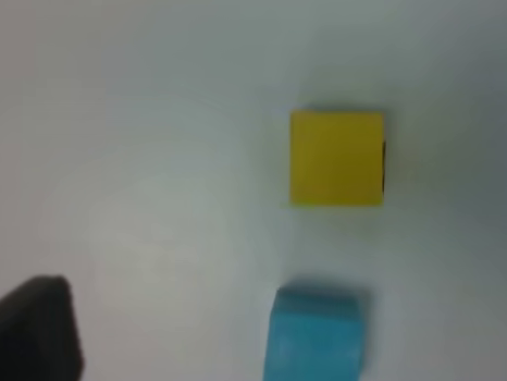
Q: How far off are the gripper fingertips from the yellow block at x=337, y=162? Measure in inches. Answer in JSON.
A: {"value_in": 6.3}
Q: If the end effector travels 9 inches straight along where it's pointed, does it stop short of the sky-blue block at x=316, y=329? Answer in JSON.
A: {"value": false}
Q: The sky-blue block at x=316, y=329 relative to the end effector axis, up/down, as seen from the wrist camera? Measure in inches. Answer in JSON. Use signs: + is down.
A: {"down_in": 4.4}
